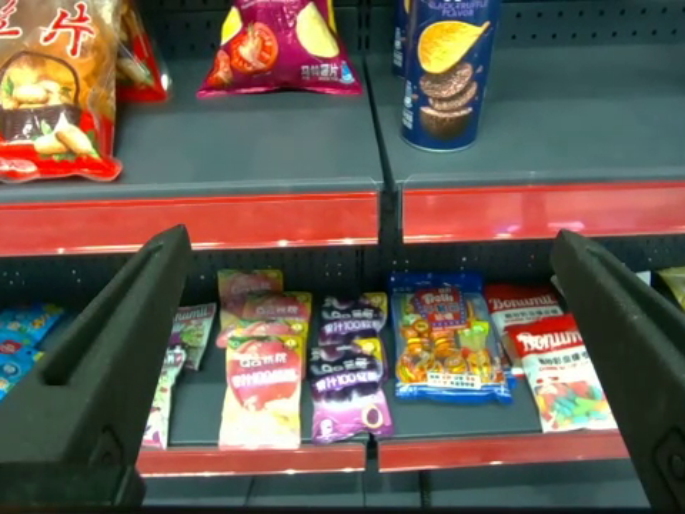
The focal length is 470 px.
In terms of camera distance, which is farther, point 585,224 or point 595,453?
point 595,453

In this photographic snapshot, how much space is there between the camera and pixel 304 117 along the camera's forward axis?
447 mm

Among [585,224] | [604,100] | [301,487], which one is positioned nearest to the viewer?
[585,224]

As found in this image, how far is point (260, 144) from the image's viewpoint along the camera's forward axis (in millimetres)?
402

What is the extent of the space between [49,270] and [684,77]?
3.242 feet

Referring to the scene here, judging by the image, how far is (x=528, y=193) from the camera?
0.350 m

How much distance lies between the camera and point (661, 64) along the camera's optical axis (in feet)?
1.752

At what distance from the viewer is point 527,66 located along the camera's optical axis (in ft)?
1.771

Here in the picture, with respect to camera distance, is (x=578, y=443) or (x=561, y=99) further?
(x=578, y=443)

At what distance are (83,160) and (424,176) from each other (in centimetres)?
26.2

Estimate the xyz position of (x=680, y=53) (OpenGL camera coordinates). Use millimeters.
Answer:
(397, 239, -555)

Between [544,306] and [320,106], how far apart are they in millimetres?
507

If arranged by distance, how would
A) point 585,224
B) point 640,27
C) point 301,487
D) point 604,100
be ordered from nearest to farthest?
point 585,224, point 604,100, point 640,27, point 301,487

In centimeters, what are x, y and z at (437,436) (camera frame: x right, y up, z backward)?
(13.0, -24.3, -63.5)

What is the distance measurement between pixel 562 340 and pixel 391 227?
45.9 cm

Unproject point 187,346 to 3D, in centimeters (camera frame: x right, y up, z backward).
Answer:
(-23.7, -13.7, -71.8)

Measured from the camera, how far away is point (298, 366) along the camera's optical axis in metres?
0.673

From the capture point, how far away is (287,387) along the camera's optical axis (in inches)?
25.87

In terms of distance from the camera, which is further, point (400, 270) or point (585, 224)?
point (400, 270)

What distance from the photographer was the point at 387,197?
0.368m

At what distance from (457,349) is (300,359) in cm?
23.2

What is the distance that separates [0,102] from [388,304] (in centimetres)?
56.7

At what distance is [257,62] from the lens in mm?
459
